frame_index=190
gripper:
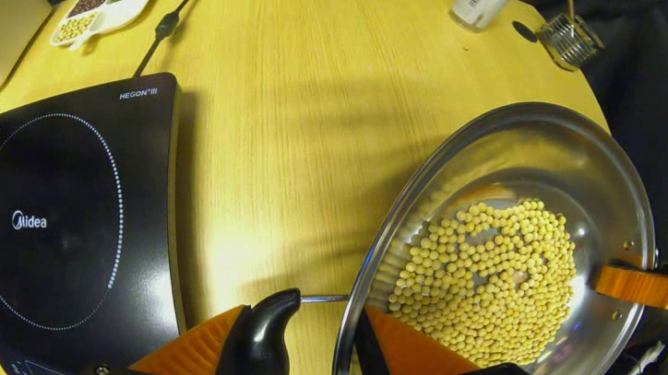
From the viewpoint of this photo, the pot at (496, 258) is 200 mm away.
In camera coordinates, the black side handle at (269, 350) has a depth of 110 mm.
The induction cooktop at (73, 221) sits 150 mm from the camera.
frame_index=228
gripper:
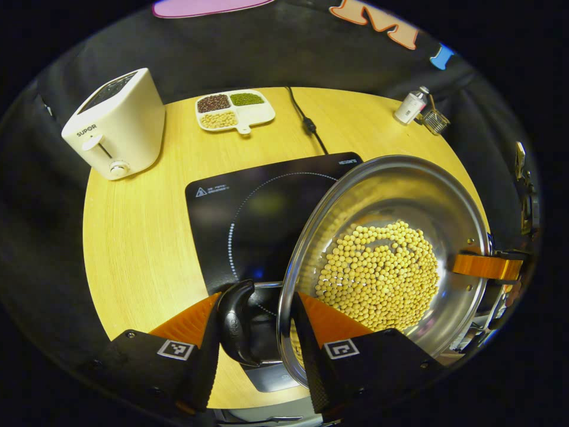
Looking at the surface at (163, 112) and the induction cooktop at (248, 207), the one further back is the surface at (163, 112).
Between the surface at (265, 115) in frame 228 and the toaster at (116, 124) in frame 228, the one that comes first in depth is the toaster at (116, 124) in frame 228.
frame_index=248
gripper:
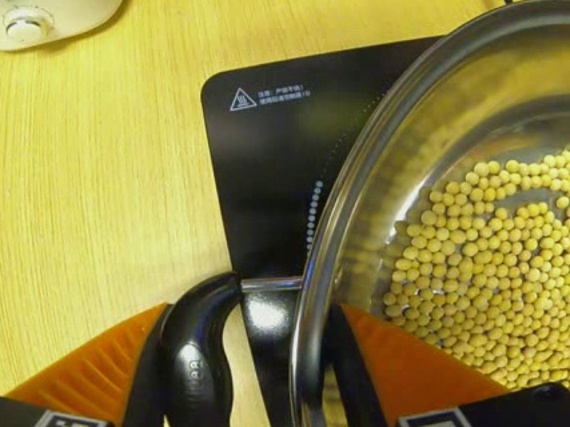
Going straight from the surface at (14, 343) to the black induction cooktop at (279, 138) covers 228 mm.
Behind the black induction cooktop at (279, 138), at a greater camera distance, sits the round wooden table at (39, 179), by 36 mm.
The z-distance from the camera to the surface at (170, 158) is 250 mm.
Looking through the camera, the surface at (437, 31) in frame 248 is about 269 mm away.
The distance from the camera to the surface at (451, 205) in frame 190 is 200 mm.
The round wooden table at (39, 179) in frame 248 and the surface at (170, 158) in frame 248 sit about 92 mm from each other.
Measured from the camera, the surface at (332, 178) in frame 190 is 229 mm away.
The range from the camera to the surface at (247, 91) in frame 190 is 237 mm.
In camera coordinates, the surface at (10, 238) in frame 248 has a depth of 239 mm.
